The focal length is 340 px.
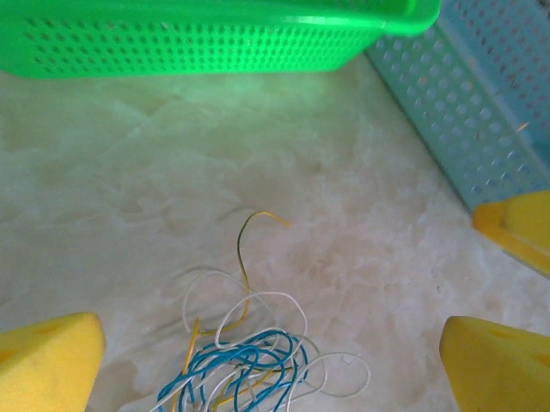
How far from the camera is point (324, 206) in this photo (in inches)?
11.15

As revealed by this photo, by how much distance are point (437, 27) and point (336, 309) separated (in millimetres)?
259

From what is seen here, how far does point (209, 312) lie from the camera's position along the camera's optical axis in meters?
0.220

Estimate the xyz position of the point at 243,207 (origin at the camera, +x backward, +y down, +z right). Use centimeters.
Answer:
(-25.4, -0.1, -1.9)

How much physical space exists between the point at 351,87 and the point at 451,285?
0.215 m

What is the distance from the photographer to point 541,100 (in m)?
0.420

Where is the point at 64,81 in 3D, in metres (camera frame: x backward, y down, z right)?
(-0.234, -0.089, -0.143)

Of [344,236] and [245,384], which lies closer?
[245,384]

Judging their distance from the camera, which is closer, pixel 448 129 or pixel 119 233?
pixel 119 233

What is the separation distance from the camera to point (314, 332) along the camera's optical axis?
243mm

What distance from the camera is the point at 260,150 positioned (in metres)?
0.277

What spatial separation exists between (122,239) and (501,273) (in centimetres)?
35.5

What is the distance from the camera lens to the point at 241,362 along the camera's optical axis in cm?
21.4

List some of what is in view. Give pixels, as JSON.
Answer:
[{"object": "cables", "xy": [248, 361]}]

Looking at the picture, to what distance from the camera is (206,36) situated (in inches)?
8.44

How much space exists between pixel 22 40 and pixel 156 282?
154 mm

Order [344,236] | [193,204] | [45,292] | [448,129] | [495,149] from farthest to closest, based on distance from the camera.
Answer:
[448,129], [495,149], [344,236], [193,204], [45,292]

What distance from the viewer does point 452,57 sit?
29.7 cm
